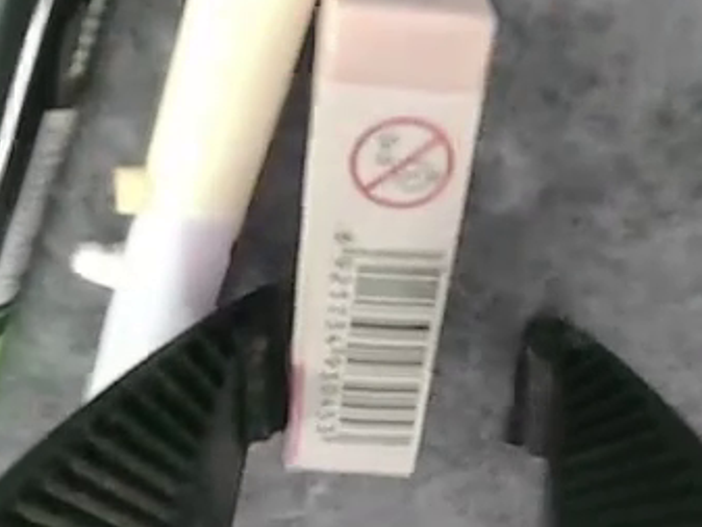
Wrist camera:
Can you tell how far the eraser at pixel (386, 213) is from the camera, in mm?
Around 92 mm.
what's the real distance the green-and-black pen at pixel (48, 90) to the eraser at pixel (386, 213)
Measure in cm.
Roughly 3.7 cm.
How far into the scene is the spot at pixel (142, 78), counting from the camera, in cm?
I'd estimate 10.6 cm.
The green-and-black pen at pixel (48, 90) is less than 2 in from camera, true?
no
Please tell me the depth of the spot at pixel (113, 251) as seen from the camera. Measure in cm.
Depth: 11.3 cm.
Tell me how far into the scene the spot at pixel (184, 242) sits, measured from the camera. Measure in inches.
Roughly 4.2 in.
